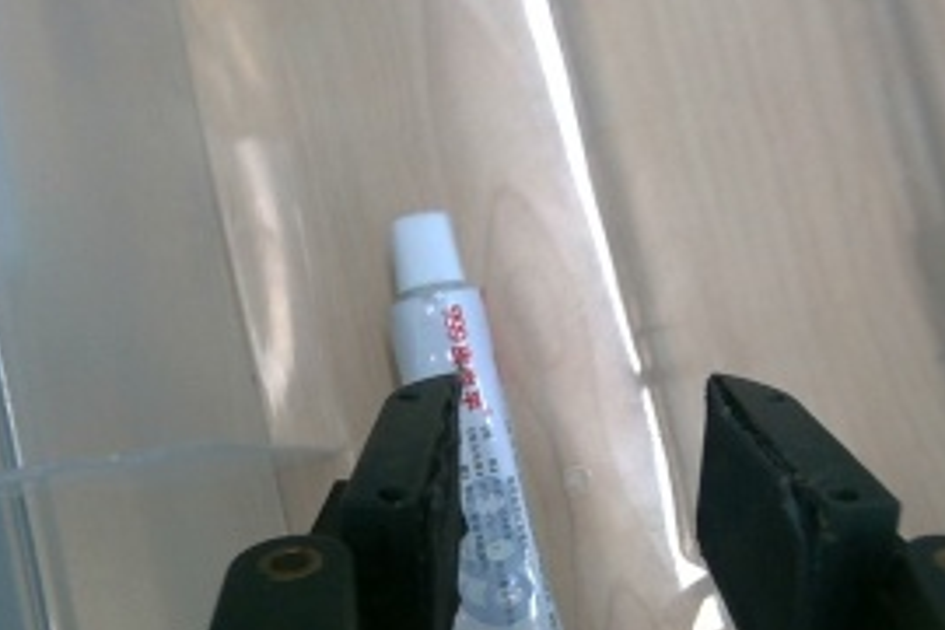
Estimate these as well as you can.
The white cap near (425, 257) measures 0.013 metres across.
From the viewpoint of this photo, the white cap near (425, 257) is 0.169 metres away.
